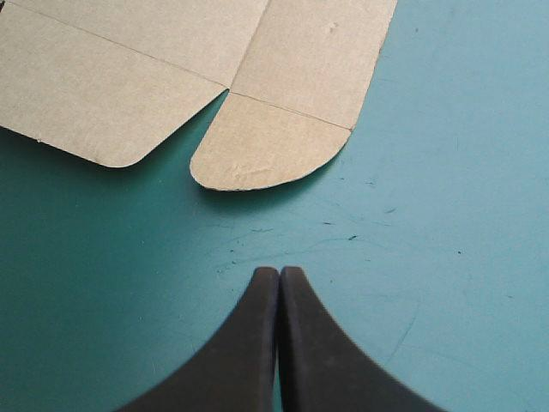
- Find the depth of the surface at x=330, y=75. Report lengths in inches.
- 12 in
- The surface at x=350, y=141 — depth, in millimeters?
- 279 mm
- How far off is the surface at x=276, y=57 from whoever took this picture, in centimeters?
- 31 cm
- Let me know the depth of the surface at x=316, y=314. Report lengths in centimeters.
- 9 cm
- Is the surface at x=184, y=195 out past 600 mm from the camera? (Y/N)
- N
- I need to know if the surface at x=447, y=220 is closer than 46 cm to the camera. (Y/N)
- Y
